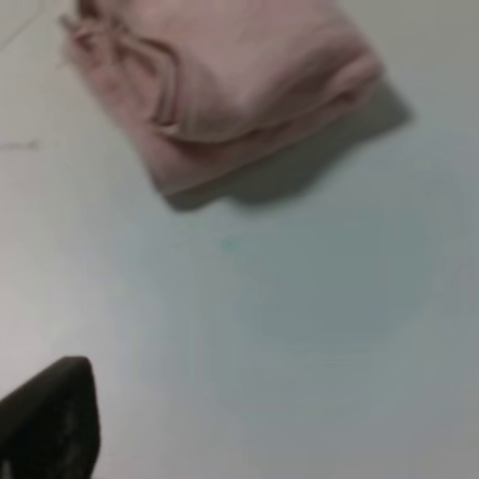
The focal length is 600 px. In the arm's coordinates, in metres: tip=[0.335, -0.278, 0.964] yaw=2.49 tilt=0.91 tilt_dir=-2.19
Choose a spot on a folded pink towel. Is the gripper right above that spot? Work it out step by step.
Folded pink towel: at (228, 90)
Spot straight below the gripper: below the image
Offset right in the image ≈ -0.060 m
Offset up in the image ≈ 0.249 m
Image right, in the arm's axes = (cos(yaw), sin(yaw)) = (cos(2.49), sin(2.49)) = (-0.795, 0.606)
Image up, in the arm's axes = (-sin(yaw), cos(yaw)) = (-0.606, -0.795)
Move = offset right × image right + offset up × image up = -0.060 × (-0.795, 0.606) + 0.249 × (-0.606, -0.795) = (-0.103, -0.234) m
Goal = tip + move = (0.335, -0.278) + (-0.103, -0.234) = (0.232, -0.512) m
Distance to move = √((-0.103)² + (-0.234)²) = 0.256 m
Lined up (within 0.02 m)? 0.256 ≥ 0.02, so no
